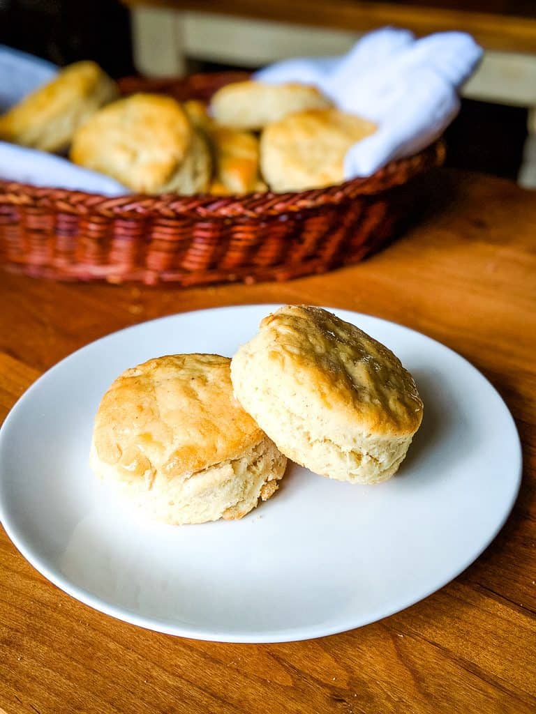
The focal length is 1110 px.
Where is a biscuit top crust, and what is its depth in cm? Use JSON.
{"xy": [339, 371], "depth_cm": 40.1}
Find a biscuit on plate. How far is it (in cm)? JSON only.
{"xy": [182, 443], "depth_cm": 39.7}
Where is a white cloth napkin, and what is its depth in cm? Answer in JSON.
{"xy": [390, 89], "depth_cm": 66.0}
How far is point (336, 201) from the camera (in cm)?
54.9
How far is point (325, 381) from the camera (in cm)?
39.3
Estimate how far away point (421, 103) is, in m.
0.60
